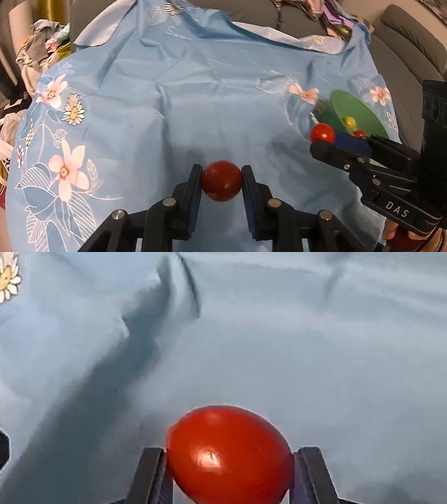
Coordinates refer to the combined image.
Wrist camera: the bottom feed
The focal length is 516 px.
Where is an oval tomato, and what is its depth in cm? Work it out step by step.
Position in the image: (230, 461)
Opposite edges: (167, 463), (293, 463)
Apparent size = 293 - 167 = 126 px
Physical size ≈ 2.8 cm
Distance = focal length * physical size / apparent size = 516 * 2.8 / 126 = 11.5 cm
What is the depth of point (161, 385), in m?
0.299
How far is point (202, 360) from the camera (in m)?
0.309
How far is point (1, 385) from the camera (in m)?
0.316
